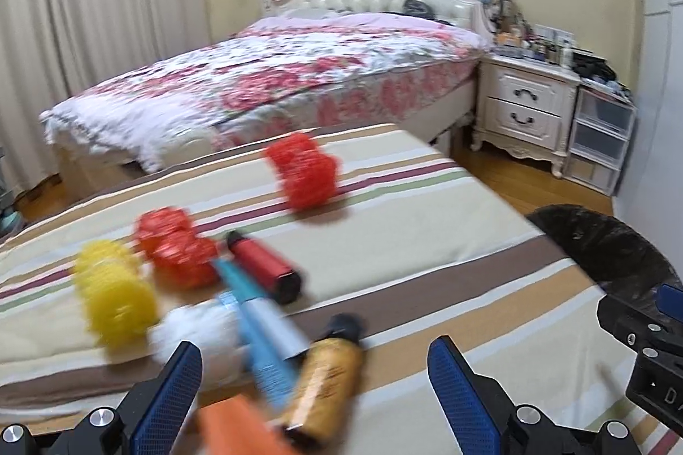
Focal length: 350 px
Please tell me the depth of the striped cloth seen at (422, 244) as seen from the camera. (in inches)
Looks like 9.5 in.
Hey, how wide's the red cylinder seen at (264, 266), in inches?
My estimate is 0.9 in.
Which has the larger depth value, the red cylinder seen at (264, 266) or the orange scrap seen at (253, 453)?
The red cylinder is further.
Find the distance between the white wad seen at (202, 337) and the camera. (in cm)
It's 15.8 cm away.
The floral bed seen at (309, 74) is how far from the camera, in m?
It's roughly 0.745 m from the lens.
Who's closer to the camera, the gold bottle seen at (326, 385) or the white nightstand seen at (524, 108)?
The gold bottle, I think.
